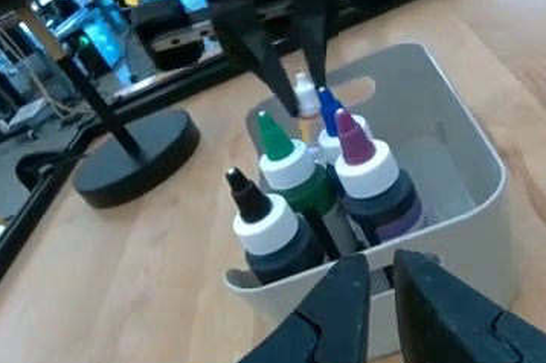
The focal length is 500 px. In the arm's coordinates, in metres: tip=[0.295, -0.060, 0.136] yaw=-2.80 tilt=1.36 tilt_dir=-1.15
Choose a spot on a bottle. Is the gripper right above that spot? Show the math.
Bottle: pixel (281, 243)
Where the gripper would land: below the image
Offset right in the image ≈ -0.059 m
Offset up in the image ≈ 0.100 m
Image right, in the arm's axes = (cos(yaw), sin(yaw)) = (cos(-2.80), sin(-2.80)) = (-0.942, -0.335)
Image up, in the arm's axes = (-sin(yaw), cos(yaw)) = (0.335, -0.942)
Move = offset right × image right + offset up × image up = -0.059 × (-0.942, -0.335) + 0.100 × (0.335, -0.942) = (0.089, -0.074) m
New position = tip + move = (0.295, -0.060) + (0.089, -0.074) = (0.384, -0.134) m
Distance to move = √(0.089² + (-0.074)²) = 0.116 m
Lined up (within 0.02 m)? 0.116 ≥ 0.02, so no
